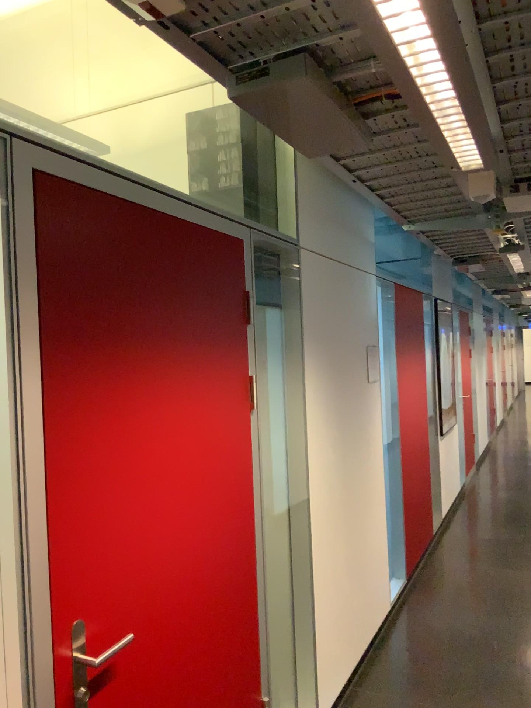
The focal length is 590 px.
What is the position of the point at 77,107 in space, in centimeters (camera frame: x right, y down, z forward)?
(-98, -125, 309)

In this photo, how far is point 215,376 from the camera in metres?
1.89

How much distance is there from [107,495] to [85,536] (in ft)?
0.35

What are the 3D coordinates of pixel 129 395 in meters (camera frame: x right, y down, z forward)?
(-0.34, 0.12, 1.48)

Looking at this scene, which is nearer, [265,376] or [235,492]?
[235,492]

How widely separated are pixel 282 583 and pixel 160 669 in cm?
100

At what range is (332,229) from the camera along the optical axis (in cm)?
294

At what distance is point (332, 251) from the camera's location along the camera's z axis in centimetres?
293

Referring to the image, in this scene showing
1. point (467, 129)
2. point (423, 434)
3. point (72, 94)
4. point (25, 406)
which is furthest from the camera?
point (423, 434)

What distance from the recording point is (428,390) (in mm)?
4895

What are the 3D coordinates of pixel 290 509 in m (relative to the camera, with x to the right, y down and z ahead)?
(0.11, 0.69, 2.51)

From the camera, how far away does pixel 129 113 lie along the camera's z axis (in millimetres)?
2971

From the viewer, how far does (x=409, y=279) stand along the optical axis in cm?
434

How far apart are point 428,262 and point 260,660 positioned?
3.27 m

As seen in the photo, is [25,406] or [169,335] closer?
[25,406]

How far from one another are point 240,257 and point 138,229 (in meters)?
0.59

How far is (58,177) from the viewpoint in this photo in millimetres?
1275

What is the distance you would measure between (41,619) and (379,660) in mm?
2543

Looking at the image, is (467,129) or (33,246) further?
(467,129)

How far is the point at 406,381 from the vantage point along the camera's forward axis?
429cm

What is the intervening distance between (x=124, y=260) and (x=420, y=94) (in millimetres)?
793

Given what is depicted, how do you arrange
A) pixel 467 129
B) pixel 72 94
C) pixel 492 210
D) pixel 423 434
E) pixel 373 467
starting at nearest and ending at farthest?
1. pixel 467 129
2. pixel 492 210
3. pixel 72 94
4. pixel 373 467
5. pixel 423 434

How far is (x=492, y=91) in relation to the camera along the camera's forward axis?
4.79 ft
